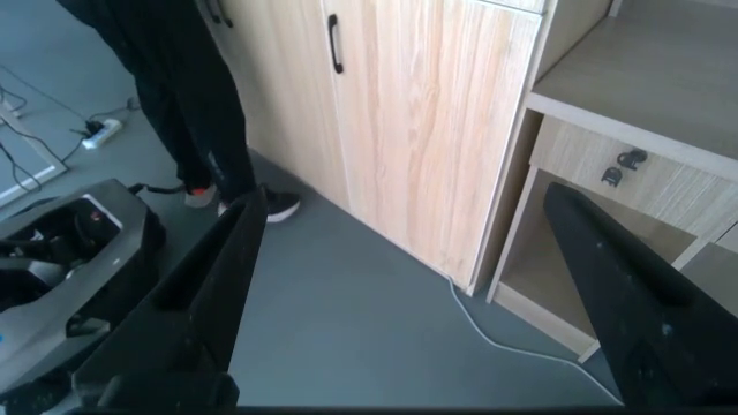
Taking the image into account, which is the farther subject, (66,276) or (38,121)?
(38,121)

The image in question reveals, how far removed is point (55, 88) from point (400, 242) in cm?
185.4

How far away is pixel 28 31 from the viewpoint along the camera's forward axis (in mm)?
2136

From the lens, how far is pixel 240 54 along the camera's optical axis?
1.058 meters

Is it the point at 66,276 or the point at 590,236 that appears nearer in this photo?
the point at 590,236

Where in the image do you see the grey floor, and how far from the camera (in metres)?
(369, 311), 1.103 metres

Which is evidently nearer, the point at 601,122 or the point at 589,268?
the point at 589,268

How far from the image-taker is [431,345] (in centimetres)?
103.9

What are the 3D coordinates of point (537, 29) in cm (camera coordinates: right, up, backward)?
(23.3, 26.4, -52.4)

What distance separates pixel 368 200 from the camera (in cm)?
110.4

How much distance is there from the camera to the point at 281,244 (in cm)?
126.8

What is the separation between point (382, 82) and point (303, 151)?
1.533 feet

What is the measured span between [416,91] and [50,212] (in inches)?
43.11

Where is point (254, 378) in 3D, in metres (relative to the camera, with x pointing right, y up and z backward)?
(-0.310, -0.428, -1.015)

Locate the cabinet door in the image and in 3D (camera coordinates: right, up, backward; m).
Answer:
[427, 104], at (0.111, 0.221, -0.734)

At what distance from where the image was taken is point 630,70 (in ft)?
1.992

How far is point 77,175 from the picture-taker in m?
1.430

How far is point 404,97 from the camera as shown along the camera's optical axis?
0.761m

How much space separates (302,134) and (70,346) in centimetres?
80.2
